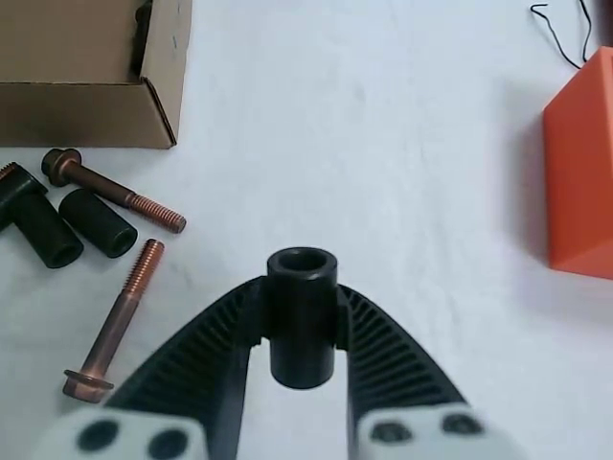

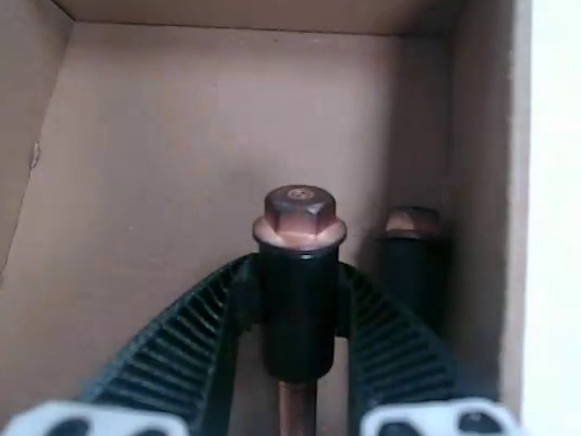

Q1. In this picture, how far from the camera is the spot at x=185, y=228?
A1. 163 mm

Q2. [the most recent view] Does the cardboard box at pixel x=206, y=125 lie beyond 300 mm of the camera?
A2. No

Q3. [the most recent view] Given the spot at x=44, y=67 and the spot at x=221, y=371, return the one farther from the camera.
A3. The spot at x=44, y=67

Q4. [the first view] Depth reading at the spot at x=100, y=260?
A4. 208 mm

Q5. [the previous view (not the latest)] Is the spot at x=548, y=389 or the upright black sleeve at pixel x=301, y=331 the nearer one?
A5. The upright black sleeve at pixel x=301, y=331

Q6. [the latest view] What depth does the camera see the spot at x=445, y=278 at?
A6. 142 mm

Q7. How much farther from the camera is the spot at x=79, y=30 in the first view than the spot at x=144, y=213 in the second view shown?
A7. 88 mm

